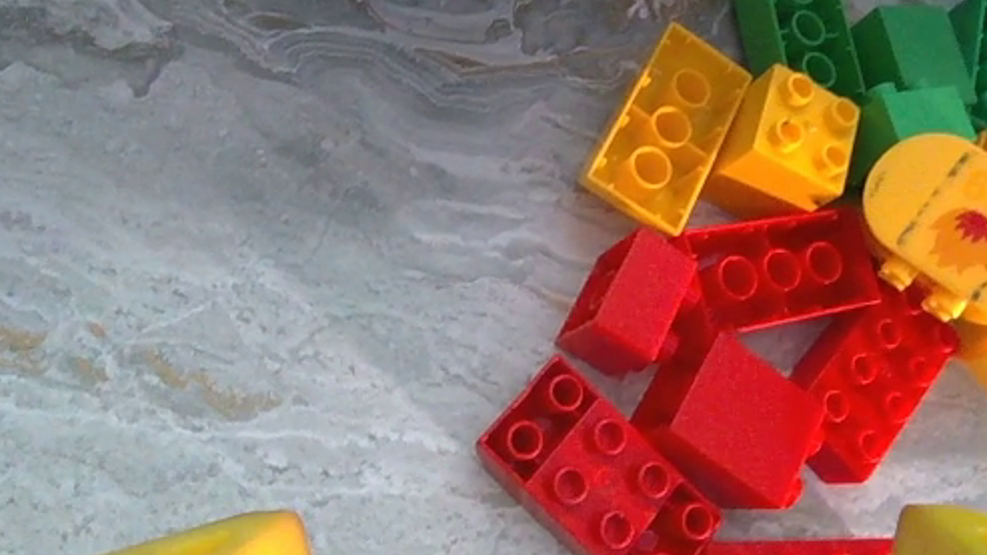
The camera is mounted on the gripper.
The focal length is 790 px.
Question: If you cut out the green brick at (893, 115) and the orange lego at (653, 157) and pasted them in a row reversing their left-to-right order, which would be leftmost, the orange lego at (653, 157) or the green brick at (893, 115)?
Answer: The green brick

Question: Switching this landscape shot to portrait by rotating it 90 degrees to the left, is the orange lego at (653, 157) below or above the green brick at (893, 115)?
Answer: Below

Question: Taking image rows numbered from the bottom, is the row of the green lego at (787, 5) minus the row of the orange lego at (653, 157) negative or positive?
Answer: Positive

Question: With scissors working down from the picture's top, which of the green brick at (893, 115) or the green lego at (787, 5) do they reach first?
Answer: The green lego

